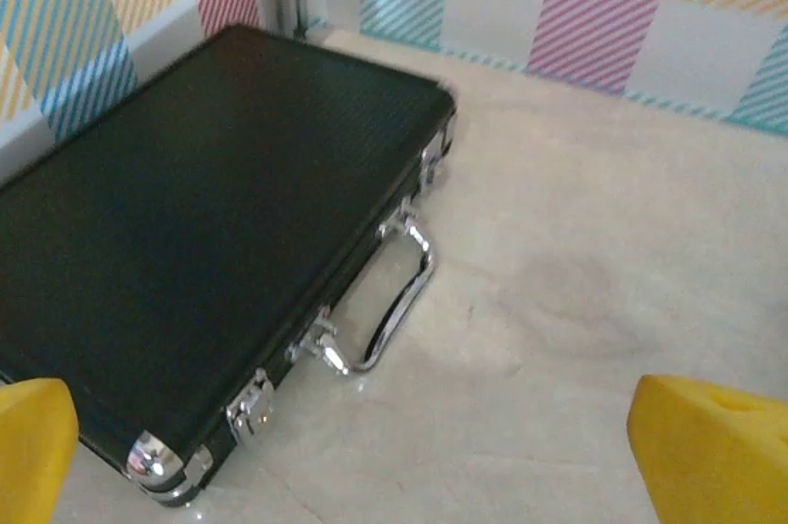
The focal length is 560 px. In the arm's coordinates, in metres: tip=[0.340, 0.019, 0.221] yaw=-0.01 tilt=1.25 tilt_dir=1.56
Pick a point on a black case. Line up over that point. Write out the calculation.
Black case: pixel (164, 262)
Spot straight below the gripper: below the image
Offset right in the image ≈ -0.091 m
Offset up in the image ≈ 0.137 m
Image right, in the arm's axes = (cos(yaw), sin(yaw)) = (cos(-0.01), sin(-0.01)) = (1.000, -0.010)
Image up, in the arm's axes = (-sin(yaw), cos(yaw)) = (0.010, 1.000)
Move = offset right × image right + offset up × image up = -0.091 × (1.000, -0.010) + 0.137 × (0.010, 1.000) = (-0.090, 0.138) m
Goal = tip + move = (0.340, 0.019) + (-0.090, 0.138) = (0.250, 0.157) m
Distance to move = √((-0.090)² + 0.138²) = 0.165 m
Lined up already (within 0.02 m)? 0.165 ≥ 0.02, so no
